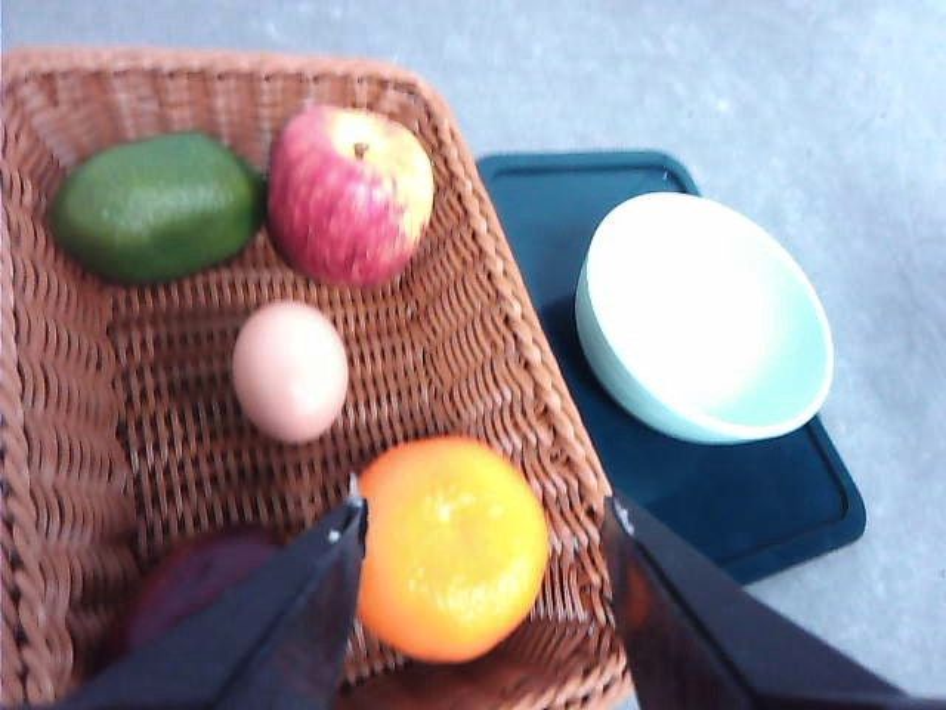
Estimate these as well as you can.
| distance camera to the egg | 25.7 cm |
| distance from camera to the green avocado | 25.6 cm |
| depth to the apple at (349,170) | 26.9 cm |
